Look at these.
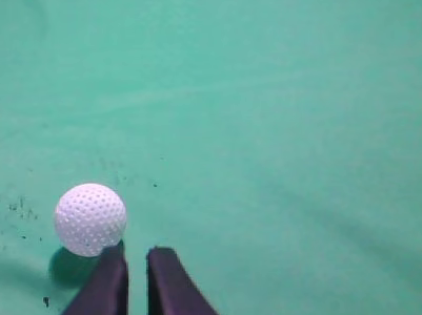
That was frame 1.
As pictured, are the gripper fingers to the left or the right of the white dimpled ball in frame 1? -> right
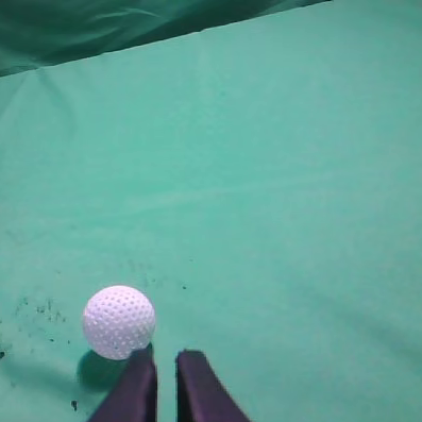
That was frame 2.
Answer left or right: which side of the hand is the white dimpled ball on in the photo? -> left
